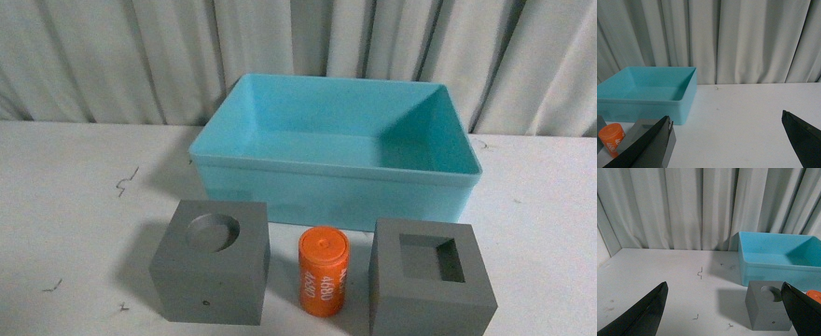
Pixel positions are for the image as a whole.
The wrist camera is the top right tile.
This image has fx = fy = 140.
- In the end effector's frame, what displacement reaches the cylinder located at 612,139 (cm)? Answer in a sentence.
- Move 23.5 cm left, 20.1 cm down and 13.8 cm forward.
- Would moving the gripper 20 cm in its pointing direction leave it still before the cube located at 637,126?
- no
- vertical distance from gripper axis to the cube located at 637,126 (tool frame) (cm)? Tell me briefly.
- Just 18.6 cm down.
